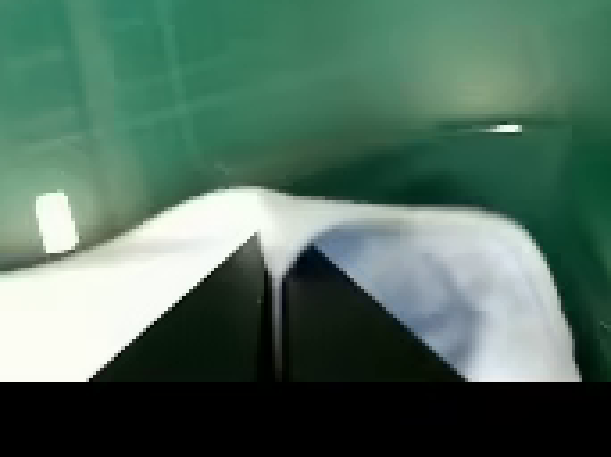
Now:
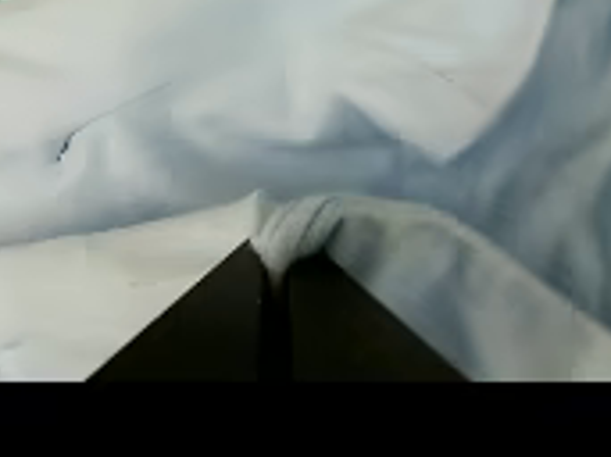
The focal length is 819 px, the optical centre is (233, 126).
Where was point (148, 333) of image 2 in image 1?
on the gripper
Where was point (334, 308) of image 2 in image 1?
on the gripper
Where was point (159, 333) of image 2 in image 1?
on the gripper
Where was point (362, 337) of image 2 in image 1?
on the gripper
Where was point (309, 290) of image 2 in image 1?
on the gripper
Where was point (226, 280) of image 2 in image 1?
on the gripper
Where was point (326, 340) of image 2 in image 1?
on the gripper
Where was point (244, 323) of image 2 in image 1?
on the gripper
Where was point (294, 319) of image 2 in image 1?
on the gripper
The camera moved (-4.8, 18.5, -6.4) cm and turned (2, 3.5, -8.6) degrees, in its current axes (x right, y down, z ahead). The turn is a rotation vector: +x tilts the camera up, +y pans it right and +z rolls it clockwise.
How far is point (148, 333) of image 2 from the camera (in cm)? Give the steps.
Match in image 1: it moves with the camera, so can't triangulate
Depth by eye ~ 11.9 cm
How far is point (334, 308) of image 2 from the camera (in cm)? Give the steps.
Match in image 1: it moves with the camera, so can't triangulate
Depth by eye ~ 12.7 cm
